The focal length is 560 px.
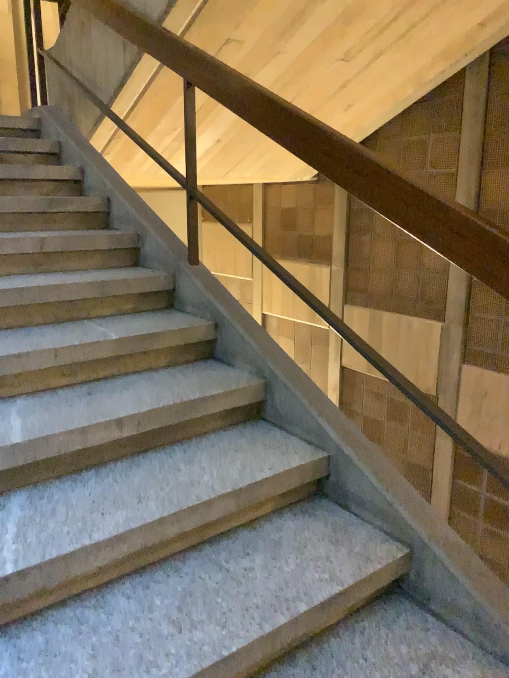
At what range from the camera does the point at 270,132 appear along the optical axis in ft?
5.95

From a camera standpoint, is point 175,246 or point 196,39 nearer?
point 175,246

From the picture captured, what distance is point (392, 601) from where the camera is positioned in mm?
1574

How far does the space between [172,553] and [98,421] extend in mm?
428

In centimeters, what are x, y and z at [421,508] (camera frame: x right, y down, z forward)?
(47, 49, 157)

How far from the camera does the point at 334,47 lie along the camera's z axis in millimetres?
3143

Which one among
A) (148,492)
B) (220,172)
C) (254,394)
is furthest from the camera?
(220,172)

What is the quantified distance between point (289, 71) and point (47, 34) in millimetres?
1503

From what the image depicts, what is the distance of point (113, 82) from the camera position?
122 inches

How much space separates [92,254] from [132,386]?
2.87ft

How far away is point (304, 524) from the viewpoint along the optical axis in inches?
65.1

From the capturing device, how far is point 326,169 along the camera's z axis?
165cm

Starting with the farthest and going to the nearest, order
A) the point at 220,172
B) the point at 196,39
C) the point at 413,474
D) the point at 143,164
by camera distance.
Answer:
the point at 413,474 > the point at 220,172 > the point at 143,164 > the point at 196,39

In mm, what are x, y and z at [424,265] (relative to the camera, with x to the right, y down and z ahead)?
(1315, -514, 4348)

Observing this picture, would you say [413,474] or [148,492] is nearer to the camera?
[148,492]

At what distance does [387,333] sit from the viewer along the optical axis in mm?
4750

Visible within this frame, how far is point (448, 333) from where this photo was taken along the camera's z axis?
4184 millimetres

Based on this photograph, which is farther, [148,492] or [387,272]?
[387,272]

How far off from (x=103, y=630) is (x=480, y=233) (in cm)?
125

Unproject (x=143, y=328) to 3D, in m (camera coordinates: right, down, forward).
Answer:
(-0.41, -0.01, 2.09)

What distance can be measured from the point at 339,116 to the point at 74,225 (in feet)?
7.04

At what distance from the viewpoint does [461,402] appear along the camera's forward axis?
13.6ft

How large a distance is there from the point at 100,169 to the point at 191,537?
6.90 feet
